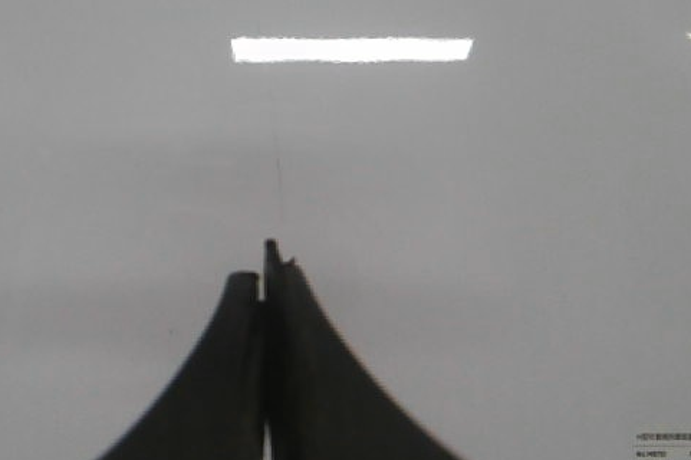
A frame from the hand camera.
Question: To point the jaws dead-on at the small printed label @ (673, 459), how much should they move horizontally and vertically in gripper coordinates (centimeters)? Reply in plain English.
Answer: In the gripper's own frame, pointing the fingers straight at the small printed label @ (673, 459) calls for a shift of 17.8 centimeters right and 17.3 centimeters down.

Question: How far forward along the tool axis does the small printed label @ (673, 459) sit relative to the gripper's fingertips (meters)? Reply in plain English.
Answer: In the pointing direction, the distance still to close between the jaws and the small printed label @ (673, 459) is 0.145 meters.

